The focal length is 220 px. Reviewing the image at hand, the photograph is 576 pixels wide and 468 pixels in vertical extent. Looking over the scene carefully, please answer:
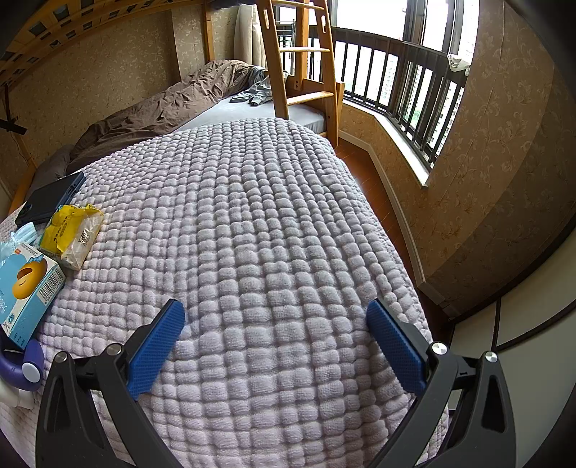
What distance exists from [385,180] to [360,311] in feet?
4.82

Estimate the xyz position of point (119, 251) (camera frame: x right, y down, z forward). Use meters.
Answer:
(-0.109, 0.007, 0.123)

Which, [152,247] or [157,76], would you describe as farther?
[157,76]

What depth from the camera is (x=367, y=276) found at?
0.11 metres

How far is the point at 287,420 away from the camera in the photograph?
0.07 metres

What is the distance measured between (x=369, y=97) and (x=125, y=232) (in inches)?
76.63

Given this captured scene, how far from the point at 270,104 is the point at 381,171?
87.7cm

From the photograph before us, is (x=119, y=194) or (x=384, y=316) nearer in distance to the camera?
(x=384, y=316)

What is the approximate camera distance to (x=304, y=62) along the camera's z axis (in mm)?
1007

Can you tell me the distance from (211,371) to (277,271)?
0.199 ft

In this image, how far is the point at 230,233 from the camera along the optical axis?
130 millimetres

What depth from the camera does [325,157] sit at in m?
0.17

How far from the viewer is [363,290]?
107mm

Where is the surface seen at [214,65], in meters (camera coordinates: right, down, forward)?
(-0.570, -1.562, 1.433)

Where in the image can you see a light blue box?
(25, 284)

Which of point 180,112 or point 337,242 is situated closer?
point 337,242

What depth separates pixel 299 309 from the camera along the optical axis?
0.10 metres

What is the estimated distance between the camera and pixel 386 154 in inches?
49.74
